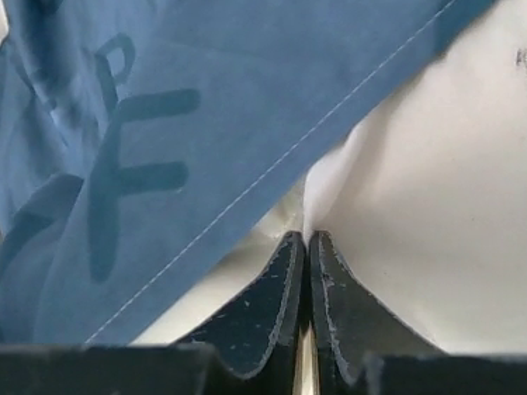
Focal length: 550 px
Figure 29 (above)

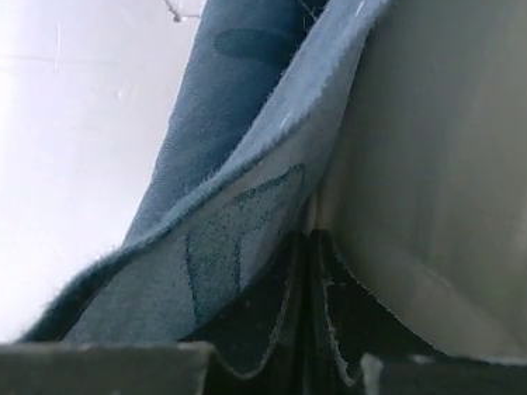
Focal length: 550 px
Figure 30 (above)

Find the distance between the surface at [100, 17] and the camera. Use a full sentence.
In camera coordinates, the surface at [100, 17] has a depth of 65 cm.
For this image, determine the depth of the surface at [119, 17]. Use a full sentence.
The camera sees the surface at [119, 17] at a depth of 65 cm.
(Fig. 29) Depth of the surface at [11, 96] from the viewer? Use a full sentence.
The surface at [11, 96] is at a depth of 46 cm.
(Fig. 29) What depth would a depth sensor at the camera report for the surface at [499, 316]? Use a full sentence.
The camera's distance to the surface at [499, 316] comes out to 19 cm.
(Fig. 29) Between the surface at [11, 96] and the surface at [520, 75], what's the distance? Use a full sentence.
A string stretched from the surface at [11, 96] to the surface at [520, 75] would measure 41 cm.
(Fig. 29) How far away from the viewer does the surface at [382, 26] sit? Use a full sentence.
The camera is separated from the surface at [382, 26] by 20 cm.
